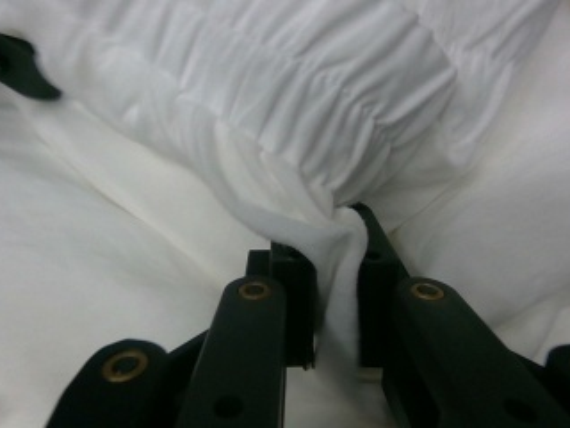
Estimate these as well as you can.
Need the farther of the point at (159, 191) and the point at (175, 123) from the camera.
the point at (159, 191)

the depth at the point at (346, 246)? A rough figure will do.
8 cm

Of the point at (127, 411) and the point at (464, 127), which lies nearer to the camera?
the point at (127, 411)

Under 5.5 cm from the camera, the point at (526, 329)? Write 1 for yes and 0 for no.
0

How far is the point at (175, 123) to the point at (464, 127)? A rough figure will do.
10 cm

